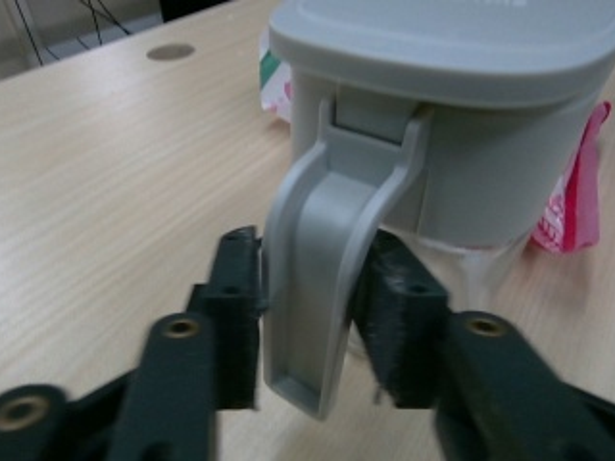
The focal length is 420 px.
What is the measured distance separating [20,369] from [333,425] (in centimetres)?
12.0

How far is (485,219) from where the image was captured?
0.275 feet

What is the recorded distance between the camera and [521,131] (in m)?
0.072

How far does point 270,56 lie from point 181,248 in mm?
152

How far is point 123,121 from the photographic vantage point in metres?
0.300

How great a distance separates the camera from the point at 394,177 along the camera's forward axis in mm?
77

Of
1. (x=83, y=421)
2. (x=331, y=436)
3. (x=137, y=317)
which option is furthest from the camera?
(x=137, y=317)

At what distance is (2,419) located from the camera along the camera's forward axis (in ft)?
0.171

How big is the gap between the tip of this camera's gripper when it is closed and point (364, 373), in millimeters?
63

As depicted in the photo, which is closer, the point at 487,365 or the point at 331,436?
the point at 487,365

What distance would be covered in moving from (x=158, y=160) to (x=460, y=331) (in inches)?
9.20

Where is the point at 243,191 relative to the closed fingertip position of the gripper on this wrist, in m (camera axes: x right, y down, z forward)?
(-0.037, -0.030, 0.123)

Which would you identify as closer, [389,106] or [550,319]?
[389,106]

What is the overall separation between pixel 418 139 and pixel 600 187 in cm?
22.2

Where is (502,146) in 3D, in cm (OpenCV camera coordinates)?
(3.3, -1.4, 7.4)

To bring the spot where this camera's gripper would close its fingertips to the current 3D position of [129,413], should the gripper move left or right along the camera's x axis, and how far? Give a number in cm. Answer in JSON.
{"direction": "left", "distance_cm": 2.3}

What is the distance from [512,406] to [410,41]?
5.6 centimetres

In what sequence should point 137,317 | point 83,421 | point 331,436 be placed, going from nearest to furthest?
point 83,421 < point 331,436 < point 137,317

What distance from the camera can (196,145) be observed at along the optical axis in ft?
0.901

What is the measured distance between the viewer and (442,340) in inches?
2.92

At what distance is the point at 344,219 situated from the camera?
0.263 ft

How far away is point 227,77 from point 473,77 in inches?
13.04

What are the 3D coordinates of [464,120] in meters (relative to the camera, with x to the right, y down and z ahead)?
(0.026, -0.018, 0.071)

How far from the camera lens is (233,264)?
3.35 inches

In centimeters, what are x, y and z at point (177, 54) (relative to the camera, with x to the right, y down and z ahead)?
(-13.0, -17.6, 40.6)

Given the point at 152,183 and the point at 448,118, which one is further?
the point at 152,183

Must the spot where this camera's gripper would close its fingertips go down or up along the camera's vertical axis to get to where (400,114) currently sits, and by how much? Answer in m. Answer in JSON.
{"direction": "up", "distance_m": 0.028}
